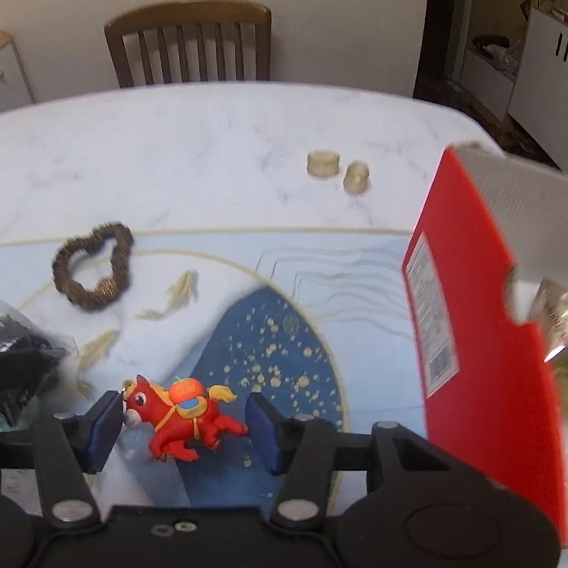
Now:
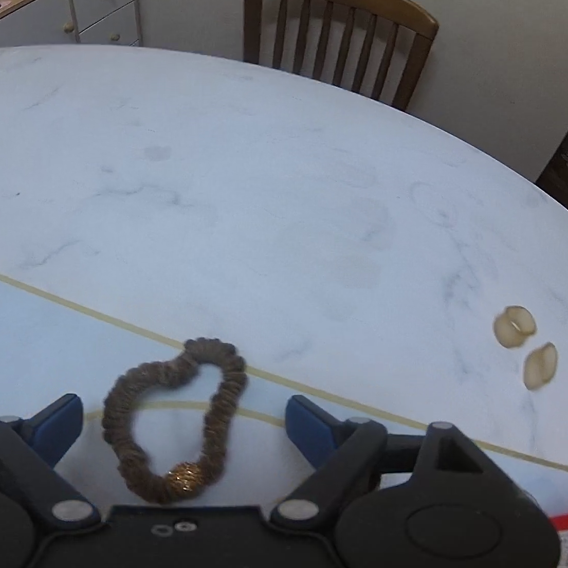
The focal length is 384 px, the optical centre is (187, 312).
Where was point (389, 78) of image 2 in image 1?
[246, 67]
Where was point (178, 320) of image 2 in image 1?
[88, 227]
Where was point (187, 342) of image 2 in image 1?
[94, 229]
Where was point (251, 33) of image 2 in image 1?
[123, 73]
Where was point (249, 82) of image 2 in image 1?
[111, 102]
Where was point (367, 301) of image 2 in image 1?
[202, 183]
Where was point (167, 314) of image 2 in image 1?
[82, 226]
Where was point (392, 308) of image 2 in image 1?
[221, 181]
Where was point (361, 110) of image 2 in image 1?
[191, 91]
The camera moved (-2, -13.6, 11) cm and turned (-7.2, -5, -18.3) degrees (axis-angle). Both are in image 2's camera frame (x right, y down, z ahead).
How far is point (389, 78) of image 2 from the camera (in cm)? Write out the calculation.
Same point in image 1: (246, 67)
Lens distortion: too large to triangulate
Estimated depth ≈ 73.0 cm
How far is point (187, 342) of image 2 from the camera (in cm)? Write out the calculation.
Same point in image 1: (94, 229)
Lens distortion: small
Without the rotation = (94, 229) rotated by (7.2, 5, 18.3) degrees = (164, 158)
Shift in y = 158 - 342 = -184 px
Pixels from centre = 158 - 312 = -154 px
Depth = (focal length · move down - pixels from centre · move ahead) / shift = (384 · (-13.6) - (-154) · 11) / (-184) = (-5222.4 - (-1694)) / (-184) = -3528.4 / (-184) = 19.2 cm
